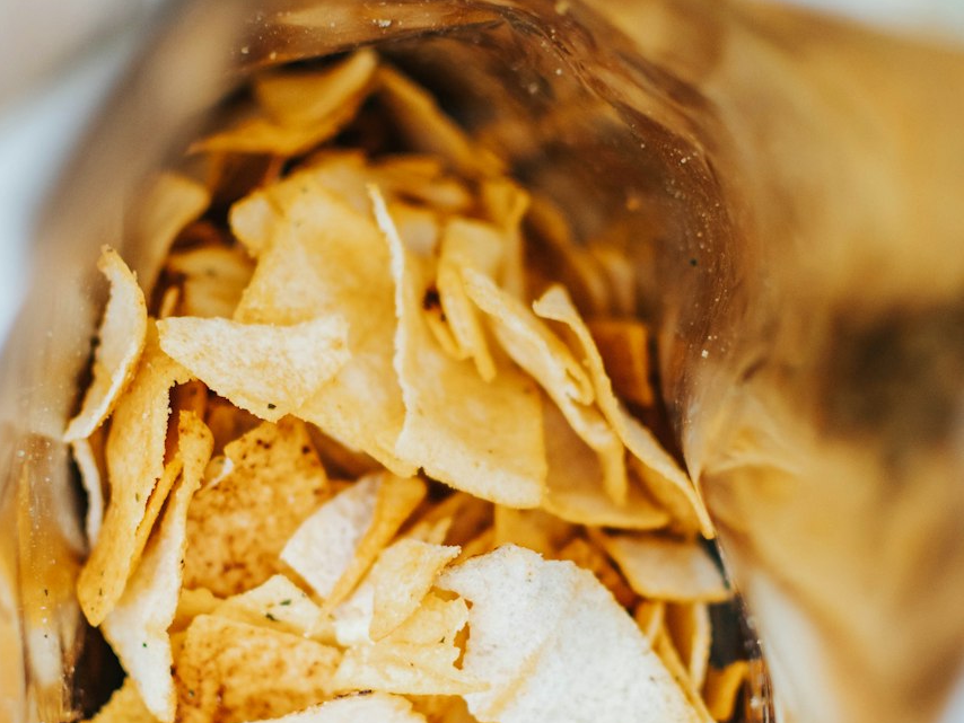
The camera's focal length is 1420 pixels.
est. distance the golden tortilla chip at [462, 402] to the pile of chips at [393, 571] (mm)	29
